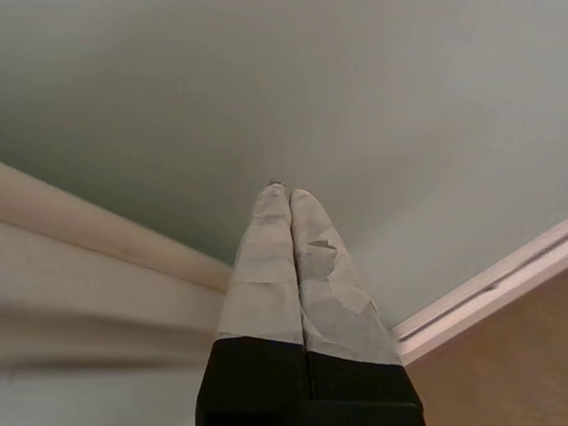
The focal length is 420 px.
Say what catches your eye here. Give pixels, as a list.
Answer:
- grey-green door [246, 83]

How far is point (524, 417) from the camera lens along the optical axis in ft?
2.266

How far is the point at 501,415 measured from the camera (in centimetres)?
70.0

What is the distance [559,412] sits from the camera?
0.680m

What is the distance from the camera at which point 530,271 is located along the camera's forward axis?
2.266 feet

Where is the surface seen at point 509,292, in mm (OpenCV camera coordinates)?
(362, 129, 700)

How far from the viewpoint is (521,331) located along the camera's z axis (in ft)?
2.418

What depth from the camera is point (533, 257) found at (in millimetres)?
691

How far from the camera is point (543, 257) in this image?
27.18 inches

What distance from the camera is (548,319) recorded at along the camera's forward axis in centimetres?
73.3
